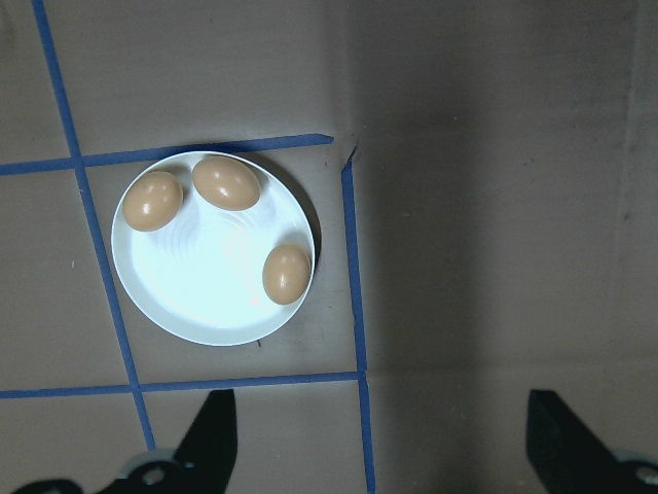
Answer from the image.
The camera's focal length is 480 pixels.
Which side of the image should the brown egg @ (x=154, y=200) move toward to become horizontally centred? Answer in JSON.
Answer: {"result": "right"}
Is a finger opening of 3 cm wide enough for the brown egg? Answer in JSON.
Answer: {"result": false}
Using the wrist camera's axes, express the position of the white plate @ (x=190, y=273) relative to the brown egg @ (x=154, y=200) as left/right, up/down and forward/back distances. Measure in centimeters. Use signs: + is left and down and forward. Answer in JSON.
Answer: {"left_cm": -1.4, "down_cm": 6.3, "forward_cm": 5.3}
